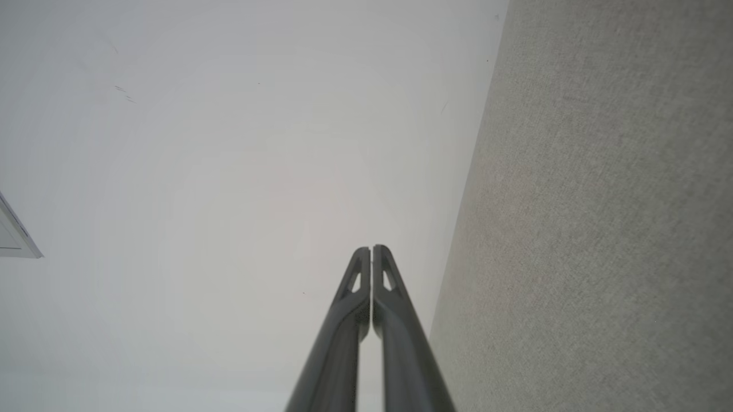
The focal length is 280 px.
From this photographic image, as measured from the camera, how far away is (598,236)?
0.541ft

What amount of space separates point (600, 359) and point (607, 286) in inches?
1.75

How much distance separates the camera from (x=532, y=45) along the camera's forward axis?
247mm

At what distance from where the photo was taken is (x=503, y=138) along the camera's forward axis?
0.291 m

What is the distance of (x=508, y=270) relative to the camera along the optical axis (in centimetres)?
26.1

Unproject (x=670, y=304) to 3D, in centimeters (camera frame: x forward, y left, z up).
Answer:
(12.3, -14.2, -4.7)

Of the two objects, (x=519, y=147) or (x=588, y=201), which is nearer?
(x=588, y=201)

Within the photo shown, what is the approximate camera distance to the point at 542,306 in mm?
212

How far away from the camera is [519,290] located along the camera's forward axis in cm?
24.2

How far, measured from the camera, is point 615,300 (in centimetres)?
15.1

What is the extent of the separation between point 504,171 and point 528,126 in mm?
49

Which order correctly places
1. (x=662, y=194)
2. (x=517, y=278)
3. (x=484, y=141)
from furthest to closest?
(x=484, y=141) → (x=517, y=278) → (x=662, y=194)

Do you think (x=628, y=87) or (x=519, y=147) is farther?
(x=519, y=147)

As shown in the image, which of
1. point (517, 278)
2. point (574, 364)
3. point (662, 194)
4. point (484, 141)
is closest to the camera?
point (662, 194)

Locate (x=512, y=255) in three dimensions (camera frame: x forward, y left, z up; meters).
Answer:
(0.256, -0.135, -0.047)

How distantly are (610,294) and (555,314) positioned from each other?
0.050 metres

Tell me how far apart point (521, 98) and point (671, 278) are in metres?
0.193

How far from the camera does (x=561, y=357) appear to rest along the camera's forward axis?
18.9 cm

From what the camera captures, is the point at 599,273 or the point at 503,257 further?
the point at 503,257

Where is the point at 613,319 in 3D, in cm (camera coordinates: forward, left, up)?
(15.2, -13.9, -6.5)

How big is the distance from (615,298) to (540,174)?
0.346ft

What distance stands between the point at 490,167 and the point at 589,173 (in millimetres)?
145

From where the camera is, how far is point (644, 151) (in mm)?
138
